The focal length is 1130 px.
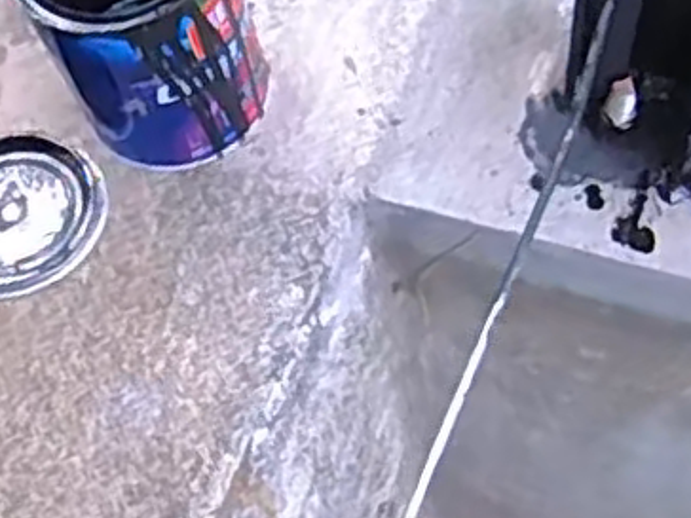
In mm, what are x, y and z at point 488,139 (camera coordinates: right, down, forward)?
(83, -69, 652)

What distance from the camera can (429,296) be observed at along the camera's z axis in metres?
0.725

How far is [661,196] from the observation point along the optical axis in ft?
2.039

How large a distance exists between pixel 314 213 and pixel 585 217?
0.151 metres

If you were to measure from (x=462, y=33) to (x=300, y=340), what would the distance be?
219 mm

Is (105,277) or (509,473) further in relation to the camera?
(509,473)

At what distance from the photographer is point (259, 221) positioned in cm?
63.8

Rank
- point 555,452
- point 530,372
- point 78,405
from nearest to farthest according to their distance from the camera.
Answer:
1. point 78,405
2. point 530,372
3. point 555,452

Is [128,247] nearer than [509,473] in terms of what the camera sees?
Yes

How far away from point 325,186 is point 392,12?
0.425ft

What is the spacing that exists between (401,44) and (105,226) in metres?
0.205

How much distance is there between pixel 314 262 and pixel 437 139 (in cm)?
10.6

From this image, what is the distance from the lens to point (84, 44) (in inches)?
22.28

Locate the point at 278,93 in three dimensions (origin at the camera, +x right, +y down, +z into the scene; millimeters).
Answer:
(-39, -97, 679)

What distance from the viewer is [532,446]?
868 mm

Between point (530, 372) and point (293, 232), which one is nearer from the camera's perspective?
point (293, 232)

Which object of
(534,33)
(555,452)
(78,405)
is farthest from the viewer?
(555,452)

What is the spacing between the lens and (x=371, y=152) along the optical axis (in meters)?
0.651

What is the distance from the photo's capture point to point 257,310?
0.611 meters

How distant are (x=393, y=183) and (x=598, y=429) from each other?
27.6 centimetres

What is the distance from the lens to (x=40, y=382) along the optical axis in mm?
608

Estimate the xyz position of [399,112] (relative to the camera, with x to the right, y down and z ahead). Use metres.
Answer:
(0.032, -0.085, 0.665)

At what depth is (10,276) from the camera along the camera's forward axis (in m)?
0.640
